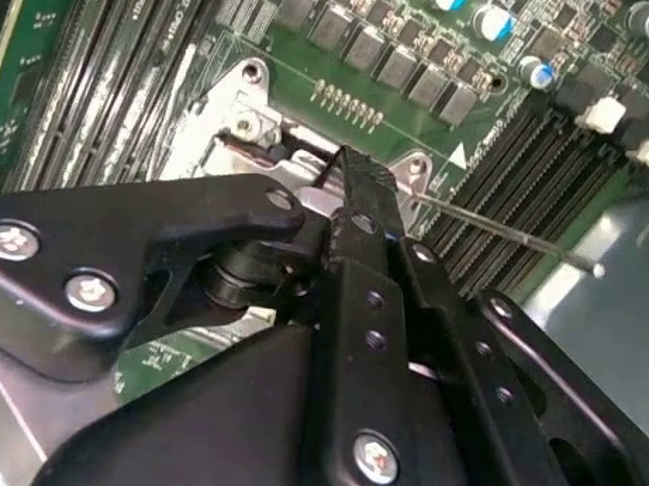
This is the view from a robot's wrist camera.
(1) The spot at (154, 137) — depth?
A) 6.3 inches
B) 8.9 inches
Solution: A
(2) Quick one: the spot at (435, 64) or the spot at (570, 309), which is farther out from the camera?
A) the spot at (570, 309)
B) the spot at (435, 64)
Solution: A
(3) Pick the nearer of the spot at (114, 343) and the spot at (82, 150).
A) the spot at (82, 150)
B) the spot at (114, 343)
Solution: B
(4) Could you figure out which of the spot at (565, 459) and the spot at (334, 69) is farther away?
A) the spot at (565, 459)
B) the spot at (334, 69)
Solution: B
(5) Please give distance of the spot at (334, 69) from the spot at (435, 64).
A) 2.2 inches
B) 1.1 inches
C) 0.6 inches
Solution: B
